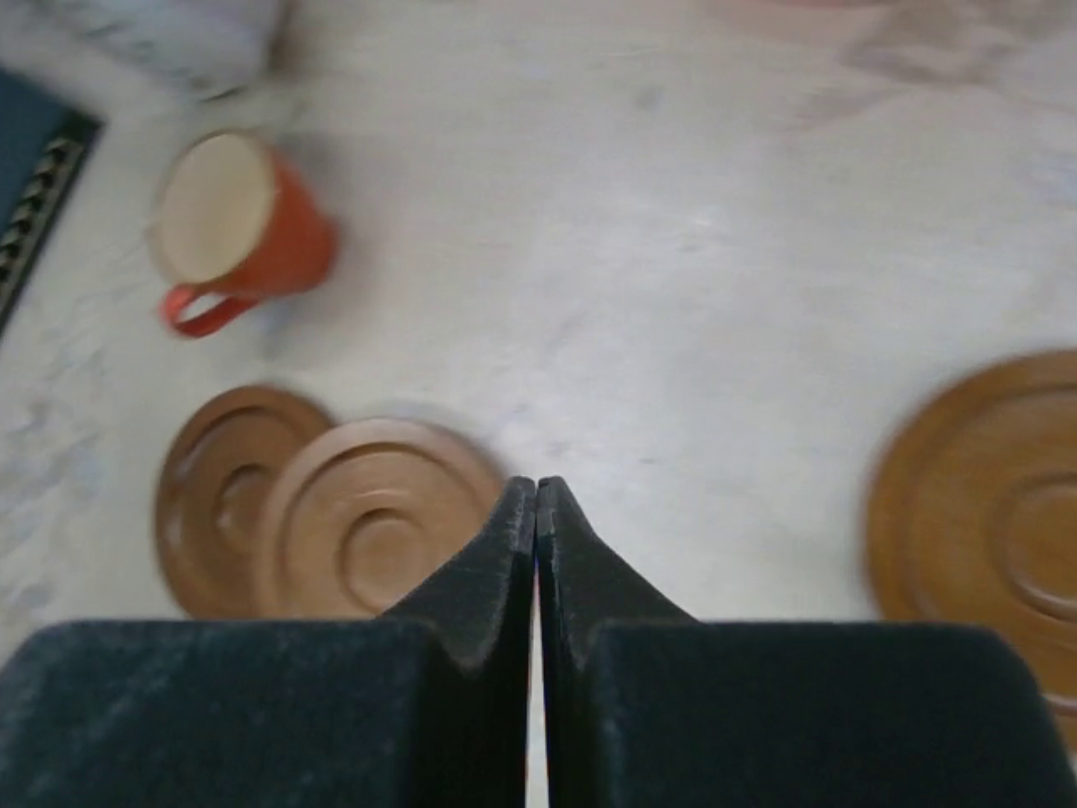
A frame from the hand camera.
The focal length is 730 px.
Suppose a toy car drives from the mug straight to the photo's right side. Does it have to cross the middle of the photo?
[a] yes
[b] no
[a] yes
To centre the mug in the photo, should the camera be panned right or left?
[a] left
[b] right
[a] left
